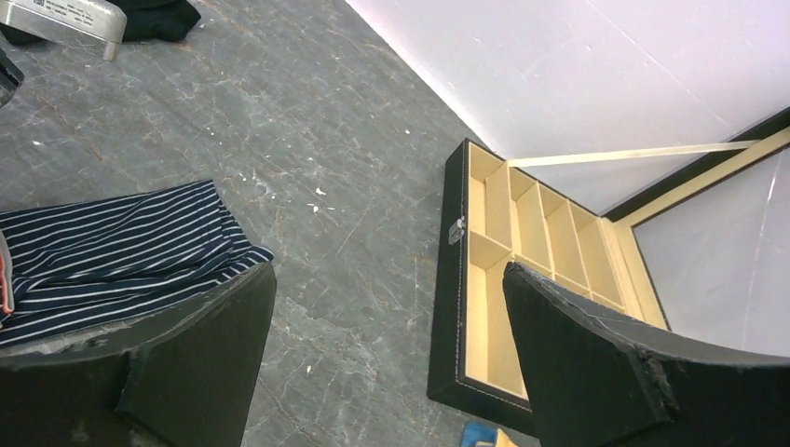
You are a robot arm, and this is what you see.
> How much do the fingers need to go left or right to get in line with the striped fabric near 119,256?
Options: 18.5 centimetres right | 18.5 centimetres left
18.5 centimetres left
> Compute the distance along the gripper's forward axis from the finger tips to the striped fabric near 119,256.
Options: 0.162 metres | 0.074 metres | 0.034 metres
0.074 metres
